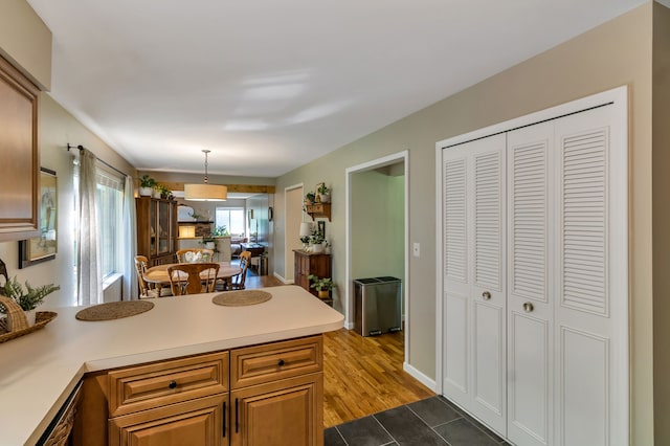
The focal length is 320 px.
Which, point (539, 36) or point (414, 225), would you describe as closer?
point (539, 36)

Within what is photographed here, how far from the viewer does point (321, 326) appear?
1508mm

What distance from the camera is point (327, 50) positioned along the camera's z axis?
1.81 m

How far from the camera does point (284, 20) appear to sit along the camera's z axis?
1529 mm

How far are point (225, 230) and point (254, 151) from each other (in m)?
7.16

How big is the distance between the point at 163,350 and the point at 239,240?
35.2ft

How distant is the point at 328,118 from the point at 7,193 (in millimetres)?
2360

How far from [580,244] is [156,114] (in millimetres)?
3396

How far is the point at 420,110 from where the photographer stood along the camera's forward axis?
2.80 m

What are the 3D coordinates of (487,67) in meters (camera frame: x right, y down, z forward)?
(0.98, -1.00, 2.03)

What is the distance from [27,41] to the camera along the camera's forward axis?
1383mm

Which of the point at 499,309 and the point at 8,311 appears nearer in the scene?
the point at 8,311

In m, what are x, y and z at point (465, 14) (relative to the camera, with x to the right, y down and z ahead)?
(0.62, -0.99, 1.49)

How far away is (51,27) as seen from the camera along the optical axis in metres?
1.57

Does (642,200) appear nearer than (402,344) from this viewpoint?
Yes

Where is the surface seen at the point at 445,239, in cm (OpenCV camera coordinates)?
(89, 13, 254)

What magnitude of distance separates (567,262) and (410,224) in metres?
1.38

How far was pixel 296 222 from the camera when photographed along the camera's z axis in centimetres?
691

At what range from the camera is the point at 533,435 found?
74.2 inches

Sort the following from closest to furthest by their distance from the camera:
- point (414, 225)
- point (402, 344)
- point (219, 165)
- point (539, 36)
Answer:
point (539, 36), point (414, 225), point (402, 344), point (219, 165)

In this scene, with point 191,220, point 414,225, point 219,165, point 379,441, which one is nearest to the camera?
point 379,441

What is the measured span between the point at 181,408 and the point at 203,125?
273 cm

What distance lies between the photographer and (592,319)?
1610 millimetres
